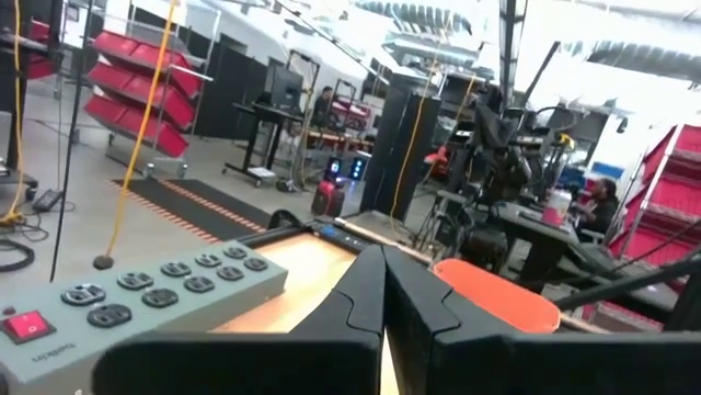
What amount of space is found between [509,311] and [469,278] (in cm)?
9.3

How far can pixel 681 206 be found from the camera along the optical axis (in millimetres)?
2033

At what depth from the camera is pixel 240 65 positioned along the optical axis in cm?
497.1

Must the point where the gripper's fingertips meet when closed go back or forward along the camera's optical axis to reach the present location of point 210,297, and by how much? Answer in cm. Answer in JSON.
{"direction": "forward", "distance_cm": 30.0}

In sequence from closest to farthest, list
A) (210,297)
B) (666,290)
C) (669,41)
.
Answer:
(210,297)
(666,290)
(669,41)

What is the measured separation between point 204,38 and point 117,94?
4.157ft

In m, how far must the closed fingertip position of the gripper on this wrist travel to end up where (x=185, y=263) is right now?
0.418

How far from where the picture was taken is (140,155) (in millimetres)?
3783

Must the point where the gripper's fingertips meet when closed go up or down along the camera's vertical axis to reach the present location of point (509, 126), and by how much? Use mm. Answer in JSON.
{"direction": "up", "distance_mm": 147}

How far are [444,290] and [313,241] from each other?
74.8cm

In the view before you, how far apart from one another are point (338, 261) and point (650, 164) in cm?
266.1

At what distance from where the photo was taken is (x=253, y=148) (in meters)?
4.850

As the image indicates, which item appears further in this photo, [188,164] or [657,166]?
[188,164]

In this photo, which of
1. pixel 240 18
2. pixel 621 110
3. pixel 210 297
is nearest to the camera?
pixel 210 297

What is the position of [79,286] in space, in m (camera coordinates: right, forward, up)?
(-0.273, 0.350, -0.085)

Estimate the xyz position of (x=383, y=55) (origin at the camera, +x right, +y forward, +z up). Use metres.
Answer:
(0.450, 5.205, 2.144)

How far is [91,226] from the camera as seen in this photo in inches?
90.69

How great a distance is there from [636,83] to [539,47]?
119.6 cm

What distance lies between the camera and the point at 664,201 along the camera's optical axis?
2.081m

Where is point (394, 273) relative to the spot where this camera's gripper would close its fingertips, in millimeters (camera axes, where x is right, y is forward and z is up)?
(0, -25, 2)

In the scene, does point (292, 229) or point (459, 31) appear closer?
point (292, 229)

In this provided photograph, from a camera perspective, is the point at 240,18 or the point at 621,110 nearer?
the point at 621,110

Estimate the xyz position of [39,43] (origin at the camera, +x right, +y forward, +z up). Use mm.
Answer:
(-1956, 2194, 986)

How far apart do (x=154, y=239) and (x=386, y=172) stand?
2.385 m

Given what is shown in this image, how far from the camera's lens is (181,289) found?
1.329ft

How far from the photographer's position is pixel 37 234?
205.4 cm

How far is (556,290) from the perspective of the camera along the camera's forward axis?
110.5 centimetres
